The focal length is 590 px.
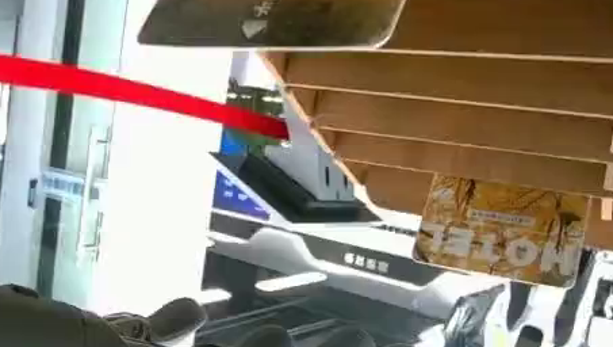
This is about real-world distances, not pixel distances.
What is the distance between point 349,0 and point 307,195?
1.358 meters

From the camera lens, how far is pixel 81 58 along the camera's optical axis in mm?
3573

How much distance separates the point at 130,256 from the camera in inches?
139.79

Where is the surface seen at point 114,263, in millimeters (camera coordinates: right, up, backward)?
(-1157, -541, -3441)

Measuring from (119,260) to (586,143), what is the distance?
11.612 ft

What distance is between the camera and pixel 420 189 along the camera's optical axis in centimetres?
26.8

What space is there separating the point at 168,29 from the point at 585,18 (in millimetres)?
100

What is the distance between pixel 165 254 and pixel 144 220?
0.336 meters

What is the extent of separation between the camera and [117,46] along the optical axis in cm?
336.8

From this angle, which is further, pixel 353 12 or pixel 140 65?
pixel 140 65

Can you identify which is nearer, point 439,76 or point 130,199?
point 439,76

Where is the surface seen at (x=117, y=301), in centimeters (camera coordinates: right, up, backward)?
(-116.3, -78.3, -349.9)

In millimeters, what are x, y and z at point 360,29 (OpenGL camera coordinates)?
(9, 25, -104)

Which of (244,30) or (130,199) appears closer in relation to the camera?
(244,30)

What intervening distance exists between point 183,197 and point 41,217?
941 mm

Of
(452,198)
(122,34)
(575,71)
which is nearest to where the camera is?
(575,71)

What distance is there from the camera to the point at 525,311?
1884 mm

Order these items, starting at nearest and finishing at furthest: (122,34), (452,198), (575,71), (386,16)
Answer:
(386,16) → (575,71) → (452,198) → (122,34)

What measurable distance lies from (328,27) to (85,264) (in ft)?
11.769

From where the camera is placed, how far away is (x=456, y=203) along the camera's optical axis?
233 mm

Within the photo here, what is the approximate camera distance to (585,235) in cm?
23.0

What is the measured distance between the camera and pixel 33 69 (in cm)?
98.2

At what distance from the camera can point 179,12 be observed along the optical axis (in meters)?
0.127
